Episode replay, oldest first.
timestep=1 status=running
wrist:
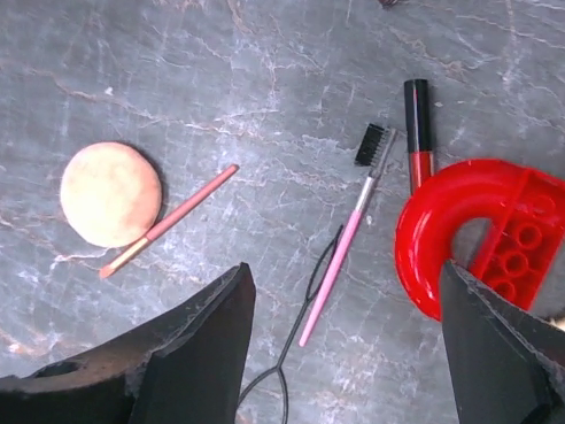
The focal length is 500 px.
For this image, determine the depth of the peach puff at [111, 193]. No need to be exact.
Relative to the camera, the peach puff at [111, 193] sits at a depth of 296 mm.

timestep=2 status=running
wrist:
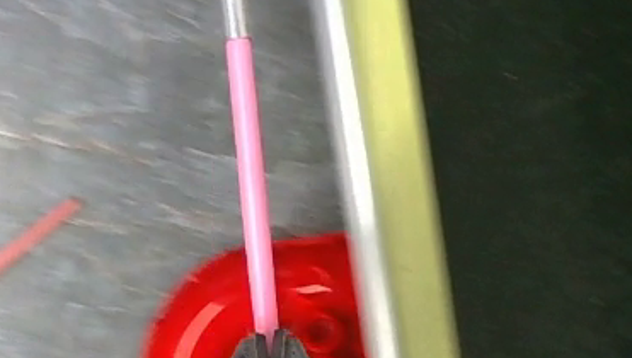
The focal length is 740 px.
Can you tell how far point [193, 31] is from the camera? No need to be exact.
The depth of point [193, 31] is 260 mm.

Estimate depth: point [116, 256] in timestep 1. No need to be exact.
Seen from the camera, point [116, 256] in timestep 1 lies at a depth of 310 mm.

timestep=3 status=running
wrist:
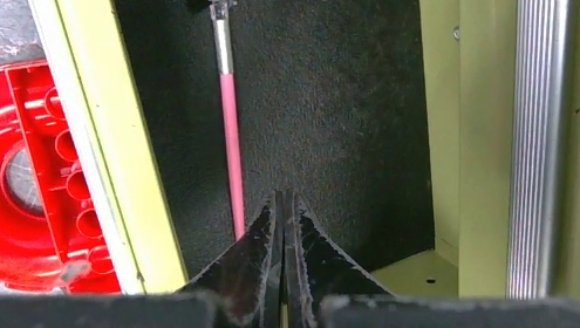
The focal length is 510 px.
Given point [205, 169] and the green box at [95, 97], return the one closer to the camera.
In the depth comparison of point [205, 169] and the green box at [95, 97], the closer one is the green box at [95, 97].

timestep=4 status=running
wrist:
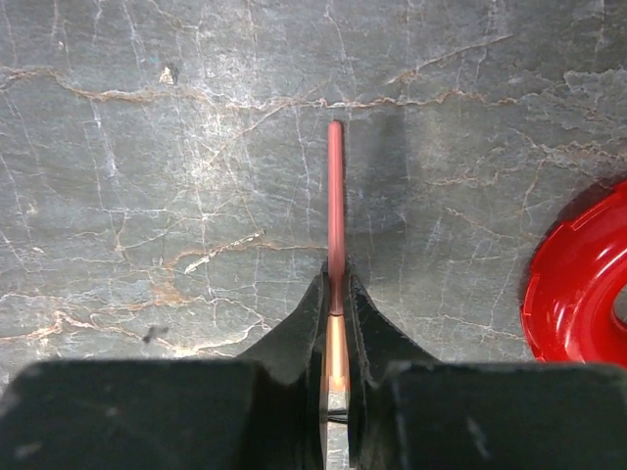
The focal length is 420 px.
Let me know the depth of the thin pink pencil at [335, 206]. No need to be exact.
The scene depth at the thin pink pencil at [335, 206] is 138 mm.

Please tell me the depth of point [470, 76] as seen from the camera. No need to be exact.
The camera is separated from point [470, 76] by 120 mm.

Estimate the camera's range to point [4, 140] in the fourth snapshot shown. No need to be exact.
Point [4, 140] in the fourth snapshot shown appears at a camera distance of 143 mm.

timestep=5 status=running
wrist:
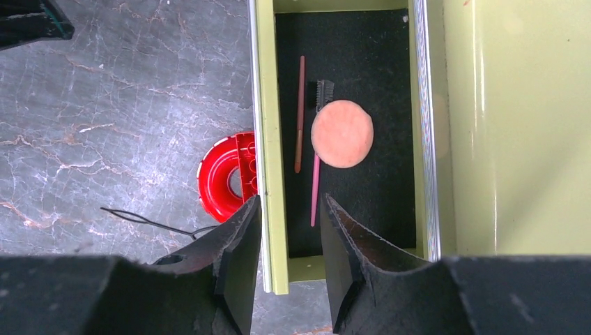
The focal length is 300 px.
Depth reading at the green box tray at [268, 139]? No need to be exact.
The estimated depth of the green box tray at [268, 139] from the camera is 220 mm.

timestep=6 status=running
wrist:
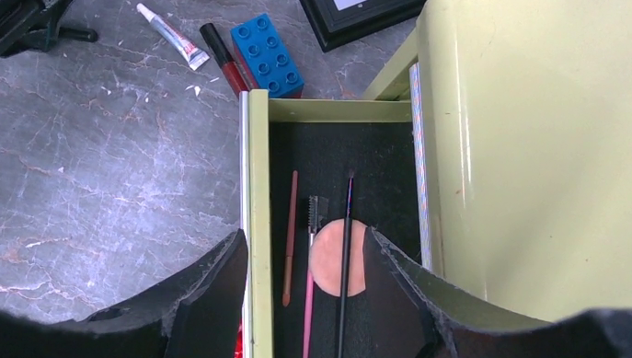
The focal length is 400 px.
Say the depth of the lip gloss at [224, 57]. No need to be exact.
Relative to the camera, the lip gloss at [224, 57] sits at a depth of 333 mm.

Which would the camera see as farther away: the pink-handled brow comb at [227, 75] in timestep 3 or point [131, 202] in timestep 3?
Of the pink-handled brow comb at [227, 75] in timestep 3 and point [131, 202] in timestep 3, the more distant from the viewpoint is the pink-handled brow comb at [227, 75] in timestep 3.

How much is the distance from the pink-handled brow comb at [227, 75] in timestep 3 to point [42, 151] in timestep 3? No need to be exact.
The 3D distance between the pink-handled brow comb at [227, 75] in timestep 3 and point [42, 151] in timestep 3 comes to 74 mm.

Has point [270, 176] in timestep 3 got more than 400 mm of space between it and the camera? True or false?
false

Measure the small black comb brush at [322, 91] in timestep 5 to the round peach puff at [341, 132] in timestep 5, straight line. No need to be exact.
The vector from the small black comb brush at [322, 91] in timestep 5 to the round peach puff at [341, 132] in timestep 5 has a length of 43 mm.

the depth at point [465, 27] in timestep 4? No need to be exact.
Point [465, 27] in timestep 4 appears at a camera distance of 115 mm.

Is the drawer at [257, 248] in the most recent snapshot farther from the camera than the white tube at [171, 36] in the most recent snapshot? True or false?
false

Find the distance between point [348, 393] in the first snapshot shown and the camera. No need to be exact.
In camera coordinates, point [348, 393] in the first snapshot shown has a depth of 288 mm.

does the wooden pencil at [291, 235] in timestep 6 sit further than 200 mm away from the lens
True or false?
true

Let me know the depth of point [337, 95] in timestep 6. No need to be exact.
Looking through the camera, point [337, 95] in timestep 6 is about 354 mm away.

